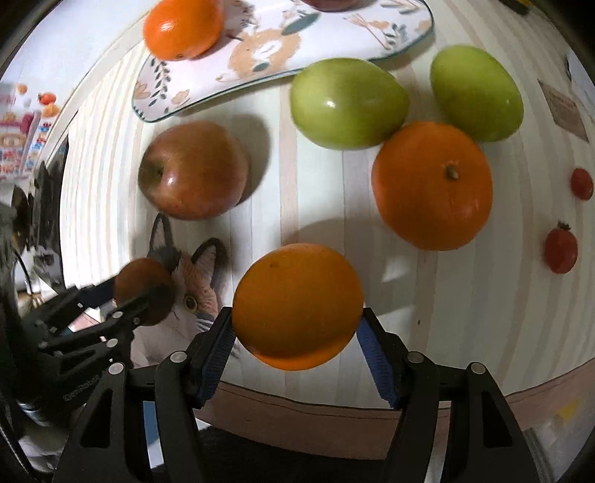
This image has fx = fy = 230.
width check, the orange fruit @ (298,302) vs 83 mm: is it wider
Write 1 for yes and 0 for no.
0
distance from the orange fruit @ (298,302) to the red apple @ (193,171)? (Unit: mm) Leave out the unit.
81
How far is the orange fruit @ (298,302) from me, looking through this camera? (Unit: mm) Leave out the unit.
84
